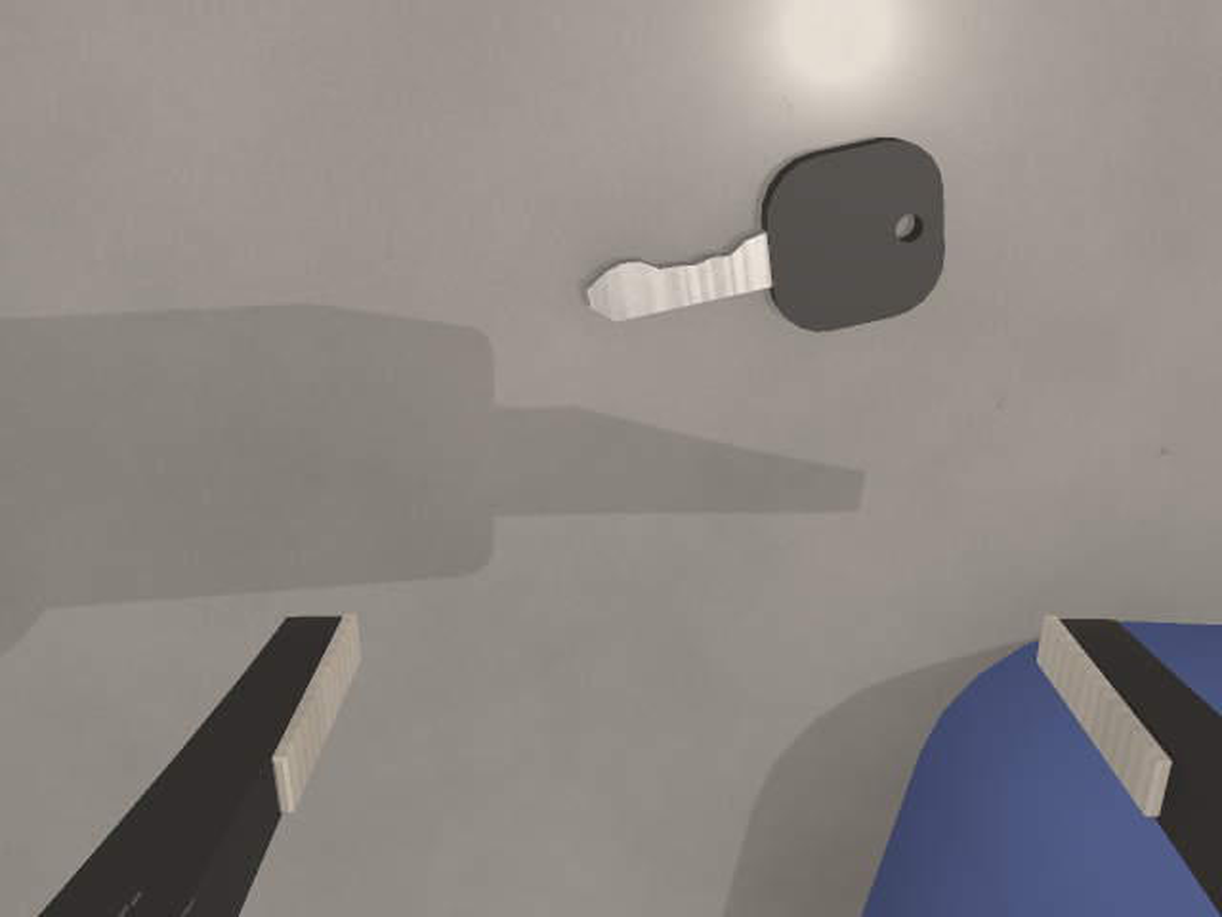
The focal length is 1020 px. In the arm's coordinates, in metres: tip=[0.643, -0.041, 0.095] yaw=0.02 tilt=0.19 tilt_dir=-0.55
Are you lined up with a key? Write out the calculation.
Key: pixel (812, 245)
Spot straight below the gripper: (648, 503)
Gap right in the picture ≈ 0.022 m
Gap up in the picture ≈ 0.041 m
Picture right, in the arm's axes = (cos(yaw), sin(yaw)) = (cos(0.02), sin(0.02)) = (1.000, 0.020)
Picture up, in the arm's axes = (-sin(yaw), cos(yaw)) = (-0.020, 1.000)
Move = gap right * picture right + gap up * picture up = 0.022 * (1.000, 0.020) + 0.041 * (-0.020, 1.000) = (0.021, 0.041) m
New position = tip + move = (0.643, -0.041) + (0.021, 0.041) = (0.664, 0.000) m
Length of the move = sqrt(0.021^2 + 0.041^2) = 0.046 m
Lined up (within 0.02 m)? 0.046 >= 0.02, so no
